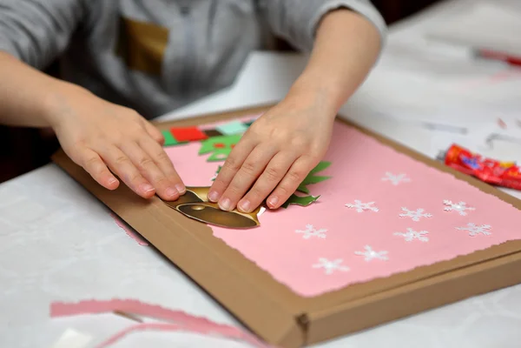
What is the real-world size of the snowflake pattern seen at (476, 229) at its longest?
Estimated 0.029 m.
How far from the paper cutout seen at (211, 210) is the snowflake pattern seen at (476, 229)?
Somewhere around 0.215 m.
